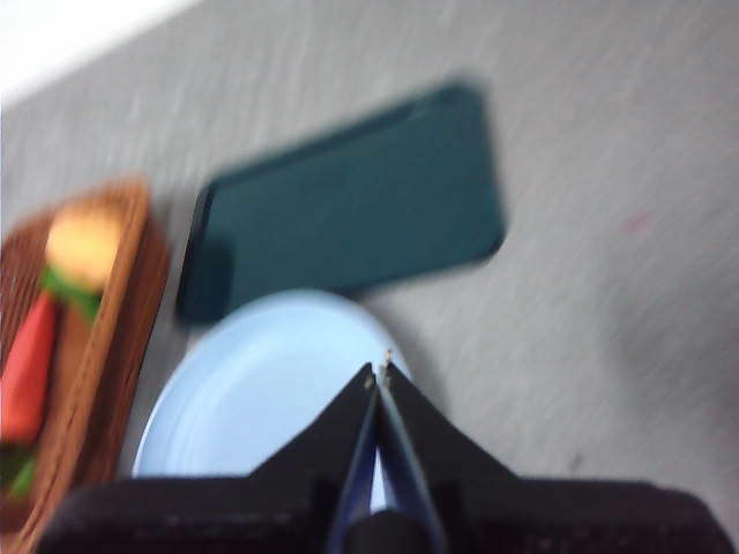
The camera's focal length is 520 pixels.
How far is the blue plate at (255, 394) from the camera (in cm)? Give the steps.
Actual span ≈ 17.6 cm
Opposite edges: (137, 452), (373, 316)
Apparent span = √((373 − 137)² + (452 − 316)²) = 272 px
Depth = focal length × actual span / apparent span = 520 × 17.6 / 272 = 33.6 cm
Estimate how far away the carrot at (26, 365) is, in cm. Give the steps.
Actual span ≈ 13.0 cm
Opposite edges: (15, 442), (36, 300)
Apparent span = √((36 − 15)² + (442 − 300)²) = 144 px
Depth = focal length × actual span / apparent span = 520 × 13.0 / 144 = 46.9 cm
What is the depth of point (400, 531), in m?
0.069
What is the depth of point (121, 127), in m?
0.634
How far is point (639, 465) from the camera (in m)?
0.234
